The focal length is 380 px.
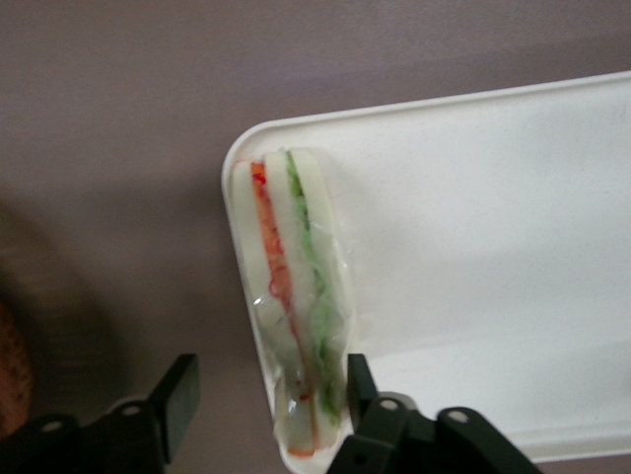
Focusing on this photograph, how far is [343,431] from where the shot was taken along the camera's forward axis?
172mm

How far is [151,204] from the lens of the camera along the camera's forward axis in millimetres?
237

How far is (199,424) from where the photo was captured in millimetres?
292

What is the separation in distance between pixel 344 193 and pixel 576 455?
27.7 centimetres

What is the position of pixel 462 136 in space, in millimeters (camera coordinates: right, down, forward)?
(84, -61, 221)

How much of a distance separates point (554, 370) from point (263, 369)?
8.22 inches

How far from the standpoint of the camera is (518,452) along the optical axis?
3.61 inches

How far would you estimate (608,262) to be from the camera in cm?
24.5

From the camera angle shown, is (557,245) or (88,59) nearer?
(88,59)

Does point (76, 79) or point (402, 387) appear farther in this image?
point (402, 387)

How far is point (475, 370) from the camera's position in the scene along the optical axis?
10.75 inches

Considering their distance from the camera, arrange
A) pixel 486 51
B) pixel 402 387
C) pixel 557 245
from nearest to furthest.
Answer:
1. pixel 486 51
2. pixel 557 245
3. pixel 402 387

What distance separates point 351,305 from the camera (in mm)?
256

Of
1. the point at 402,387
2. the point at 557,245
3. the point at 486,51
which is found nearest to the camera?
the point at 486,51

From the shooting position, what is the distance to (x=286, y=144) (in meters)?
0.223

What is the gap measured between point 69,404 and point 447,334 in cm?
28.1

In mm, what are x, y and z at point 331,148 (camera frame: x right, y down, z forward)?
(8, -54, 223)

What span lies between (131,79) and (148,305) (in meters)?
0.142

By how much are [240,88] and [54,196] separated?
0.134 meters

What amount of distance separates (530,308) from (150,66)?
0.280m

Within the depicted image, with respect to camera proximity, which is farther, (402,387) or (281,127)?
(402,387)

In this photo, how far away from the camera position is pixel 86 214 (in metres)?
0.239

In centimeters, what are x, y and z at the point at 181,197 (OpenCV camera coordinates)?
(-8.4, -2.8, 23.5)
